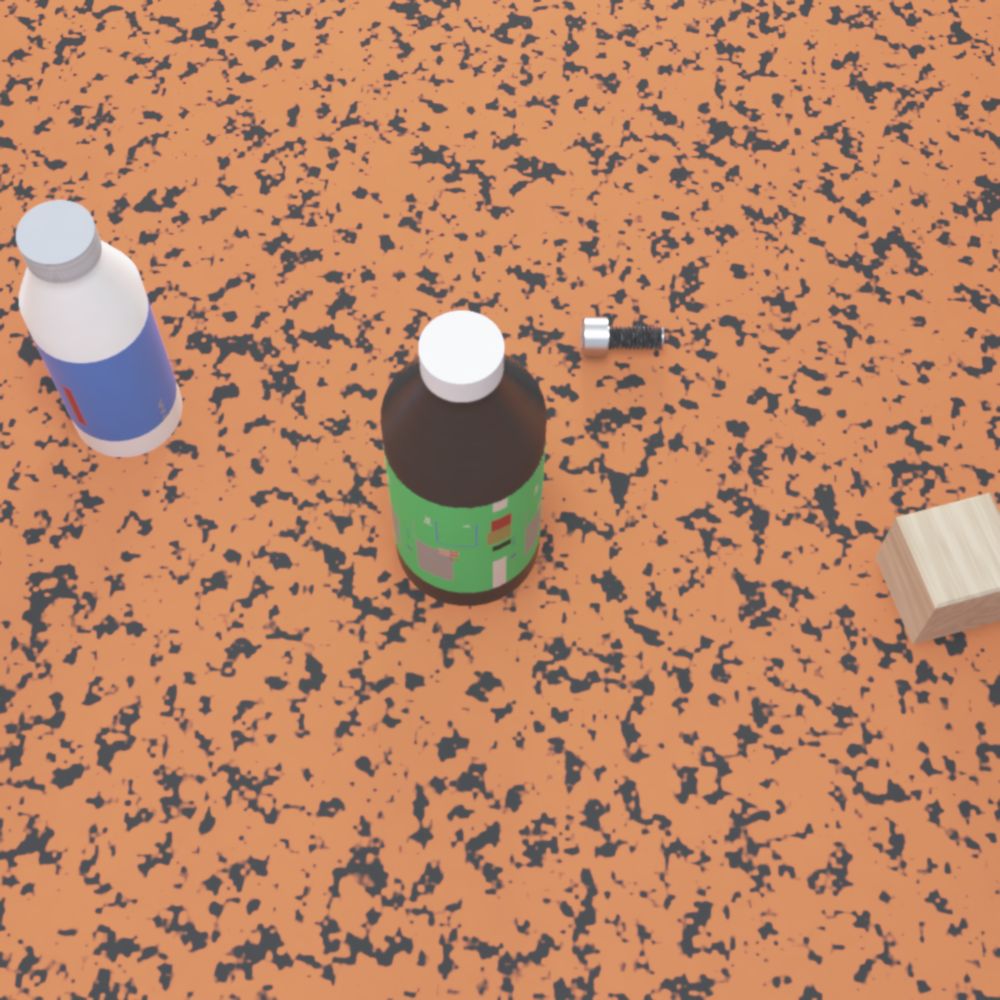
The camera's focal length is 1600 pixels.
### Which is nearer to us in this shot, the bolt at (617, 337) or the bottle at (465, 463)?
the bottle

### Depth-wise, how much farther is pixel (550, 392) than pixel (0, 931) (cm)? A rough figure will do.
11 centimetres

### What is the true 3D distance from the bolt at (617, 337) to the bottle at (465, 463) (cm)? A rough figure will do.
18 centimetres

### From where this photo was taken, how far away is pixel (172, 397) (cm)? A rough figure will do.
72 centimetres

